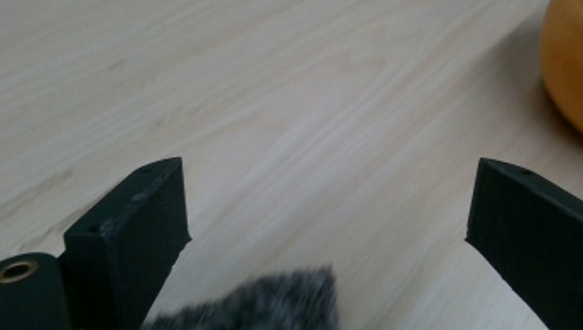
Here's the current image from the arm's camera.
Prompt: Of the point at (374, 241) and the point at (301, 110), which lies nearer to the camera? Tell me briefly.
Response: Closer: the point at (374, 241)

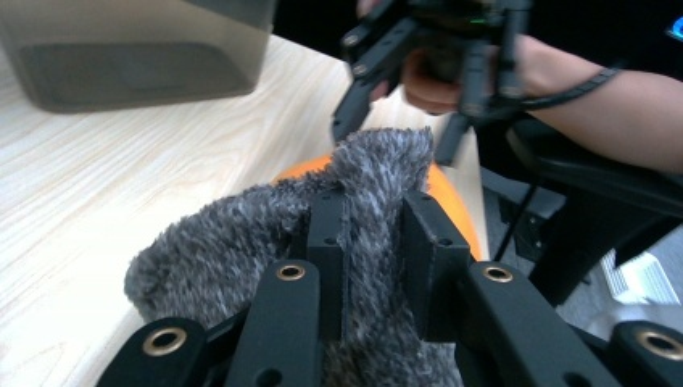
Prompt: Of the point at (203, 234) and the point at (577, 228), which lies nearer to the camera? Tell me briefly.
Response: Closer: the point at (203, 234)

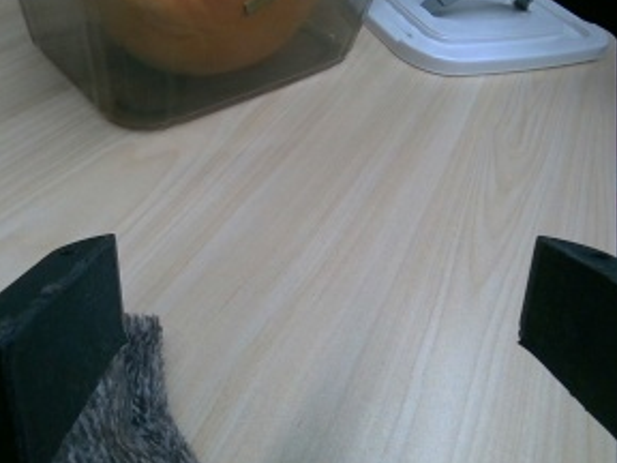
Prompt: Of the point at (538, 307) and the point at (125, 301), which lies nearer to the camera? Tell me briefly.
Response: Closer: the point at (538, 307)

